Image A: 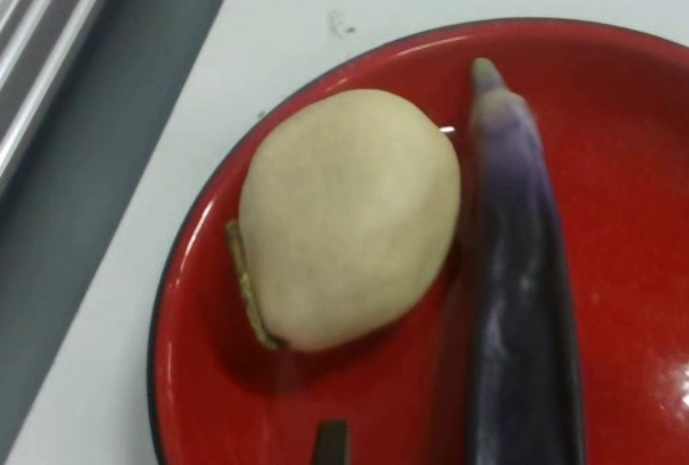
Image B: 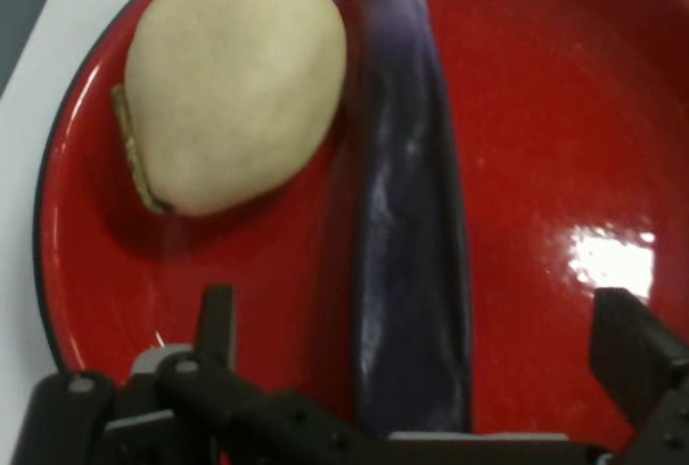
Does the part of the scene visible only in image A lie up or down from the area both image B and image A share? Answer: up
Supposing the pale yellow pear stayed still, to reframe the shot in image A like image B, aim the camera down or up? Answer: down
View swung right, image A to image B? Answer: yes
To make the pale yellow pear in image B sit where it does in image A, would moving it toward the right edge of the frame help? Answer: yes
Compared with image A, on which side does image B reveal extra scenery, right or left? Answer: right
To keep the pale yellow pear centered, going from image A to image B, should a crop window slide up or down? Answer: up
